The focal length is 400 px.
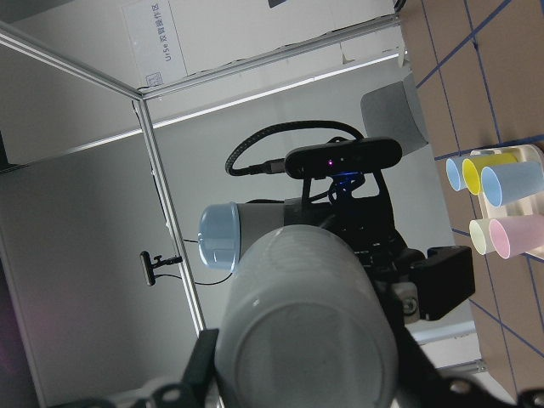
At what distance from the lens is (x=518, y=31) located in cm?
66.1

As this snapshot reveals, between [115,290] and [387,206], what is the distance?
9.571ft

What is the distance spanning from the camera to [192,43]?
2.634 meters

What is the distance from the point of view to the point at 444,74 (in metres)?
1.023

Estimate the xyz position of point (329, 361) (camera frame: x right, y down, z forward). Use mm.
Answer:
(19, 54, 134)

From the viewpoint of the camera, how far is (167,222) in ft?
4.575

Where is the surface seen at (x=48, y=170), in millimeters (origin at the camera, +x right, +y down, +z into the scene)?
(-1635, -244, 2858)

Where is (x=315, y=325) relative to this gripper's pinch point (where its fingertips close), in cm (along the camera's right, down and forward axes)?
(0.2, -1.7, -2.8)

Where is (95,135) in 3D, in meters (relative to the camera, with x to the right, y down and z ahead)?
(-1.258, -0.484, 2.792)

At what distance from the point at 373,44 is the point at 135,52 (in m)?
1.580

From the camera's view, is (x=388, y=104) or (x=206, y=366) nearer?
(x=206, y=366)

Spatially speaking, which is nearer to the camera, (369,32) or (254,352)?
(254,352)

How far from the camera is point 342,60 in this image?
8.319ft

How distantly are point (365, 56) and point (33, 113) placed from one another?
2353 mm

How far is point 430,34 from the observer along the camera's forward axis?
104.5 cm

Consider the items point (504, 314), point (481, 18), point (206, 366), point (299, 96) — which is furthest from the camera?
point (299, 96)

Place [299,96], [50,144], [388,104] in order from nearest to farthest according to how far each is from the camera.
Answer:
[388,104] → [299,96] → [50,144]

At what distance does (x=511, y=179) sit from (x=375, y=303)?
66.4 centimetres

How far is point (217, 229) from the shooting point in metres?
0.405

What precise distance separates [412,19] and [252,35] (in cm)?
162.6

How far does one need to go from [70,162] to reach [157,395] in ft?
10.155

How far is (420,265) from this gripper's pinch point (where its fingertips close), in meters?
0.083

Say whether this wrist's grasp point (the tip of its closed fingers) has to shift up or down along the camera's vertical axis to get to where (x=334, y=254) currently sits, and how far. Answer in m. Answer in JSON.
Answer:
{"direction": "up", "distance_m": 0.037}

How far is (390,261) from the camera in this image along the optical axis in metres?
0.232

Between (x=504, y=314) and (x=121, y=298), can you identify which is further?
(x=121, y=298)

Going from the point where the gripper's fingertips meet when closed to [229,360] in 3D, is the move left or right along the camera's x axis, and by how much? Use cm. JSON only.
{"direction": "left", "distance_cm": 2.6}

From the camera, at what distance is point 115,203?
280.4 cm
